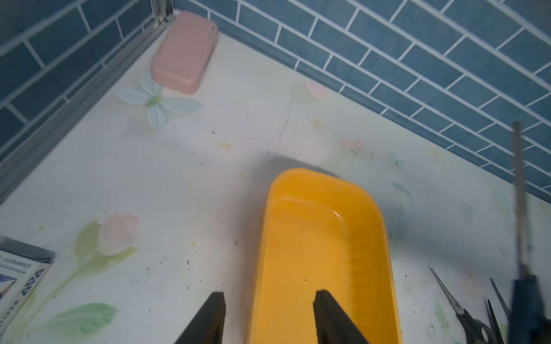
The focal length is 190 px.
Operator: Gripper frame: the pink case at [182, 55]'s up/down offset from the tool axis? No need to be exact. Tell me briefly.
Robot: Just 5in up.
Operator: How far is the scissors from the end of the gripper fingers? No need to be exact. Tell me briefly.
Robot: Something like 17in.
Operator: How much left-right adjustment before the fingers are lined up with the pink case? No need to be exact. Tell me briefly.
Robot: Probably 6in to the left.
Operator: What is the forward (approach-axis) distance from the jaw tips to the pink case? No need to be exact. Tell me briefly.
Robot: 13in in the pointing direction.
